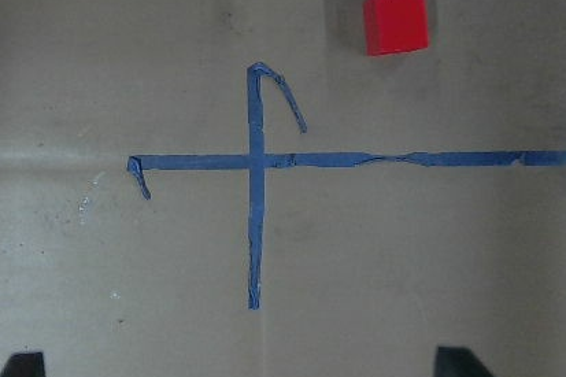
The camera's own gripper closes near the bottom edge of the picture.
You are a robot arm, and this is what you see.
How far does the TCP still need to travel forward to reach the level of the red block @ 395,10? Along where the gripper points, the separation between its tips and the red block @ 395,10 is 254 millimeters.
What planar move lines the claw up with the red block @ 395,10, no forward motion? In its own frame, the gripper should go toward the red block @ 395,10 by 117 millimeters right and 108 millimeters up.
